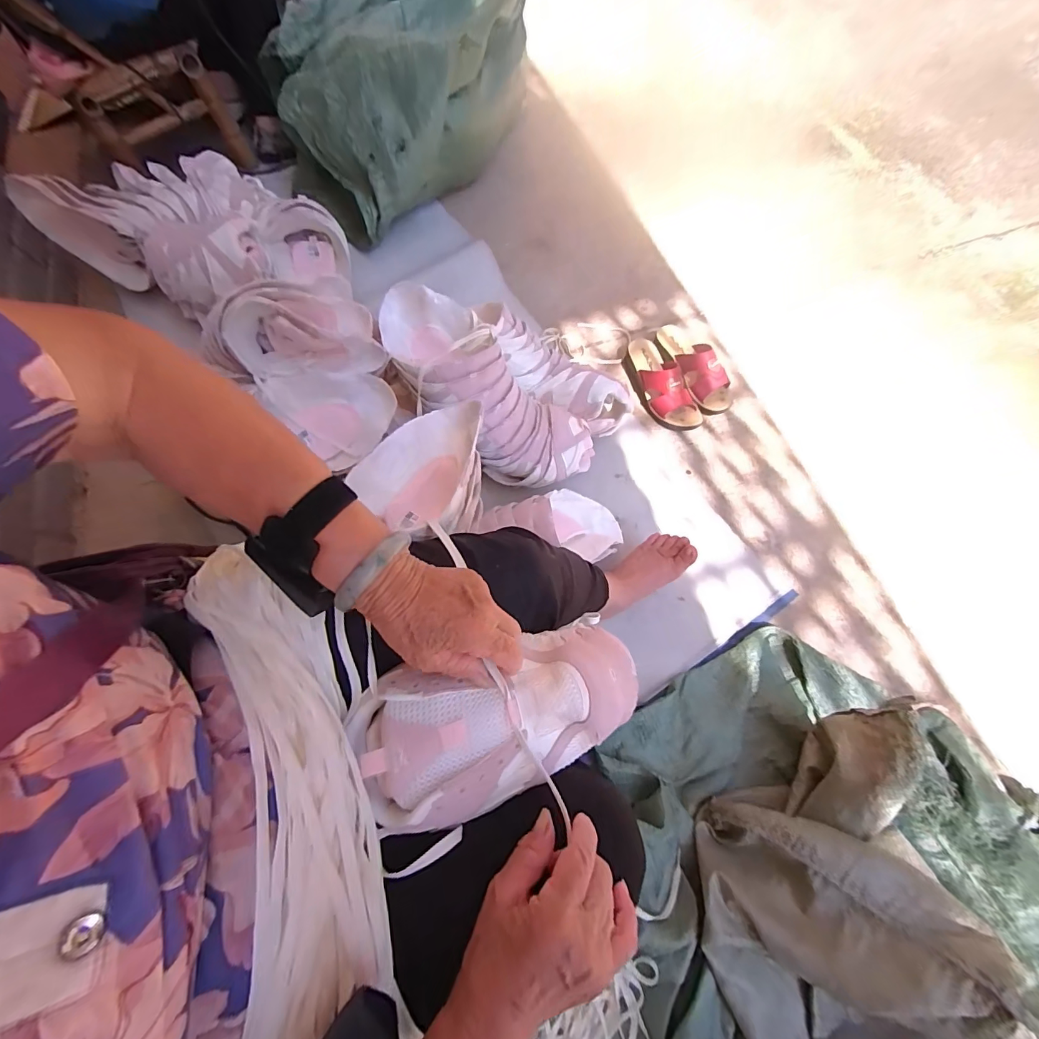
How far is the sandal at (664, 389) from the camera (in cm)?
90.4
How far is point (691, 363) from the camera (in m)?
0.882
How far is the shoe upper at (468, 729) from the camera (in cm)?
34.1
